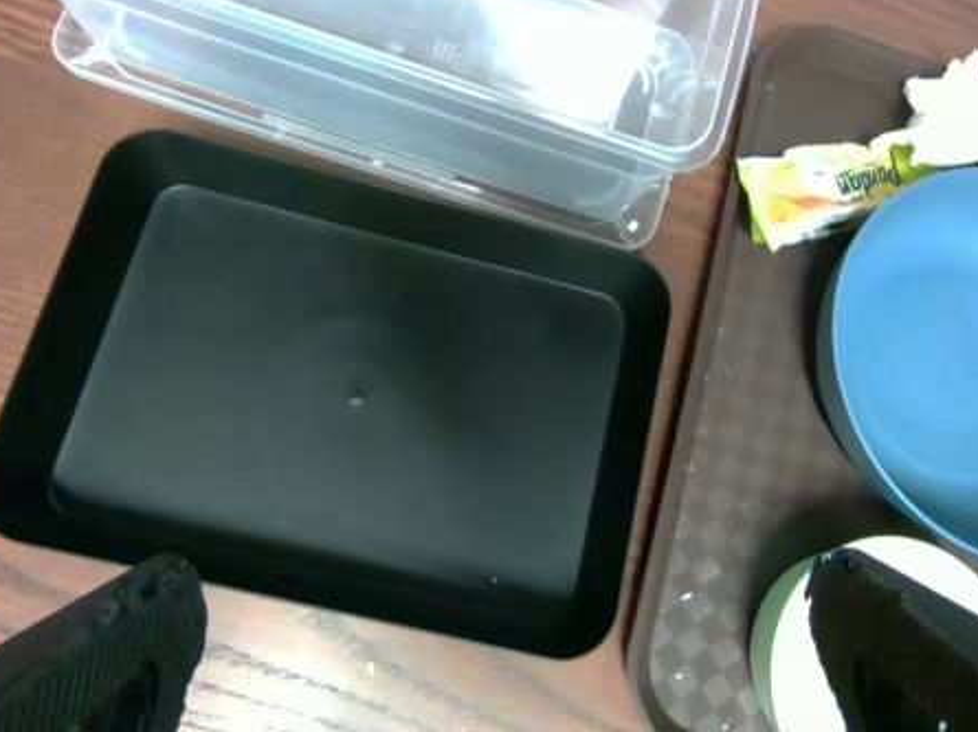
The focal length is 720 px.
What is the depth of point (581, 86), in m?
0.397
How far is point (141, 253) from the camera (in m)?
0.346
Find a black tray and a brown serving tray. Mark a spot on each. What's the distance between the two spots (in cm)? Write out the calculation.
Black tray: pixel (328, 405), depth ≈ 34.3 cm
Brown serving tray: pixel (768, 500), depth ≈ 36.3 cm
Gap in the image plane ≈ 22.4 cm
Depth gap = 36.3 − 34.3 = 2.0 cm
Straight-line distance = √(gap in the image plane² + depth gap²) = √(22.4² + 2.0²) = 22.5 cm
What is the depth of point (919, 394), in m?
0.385
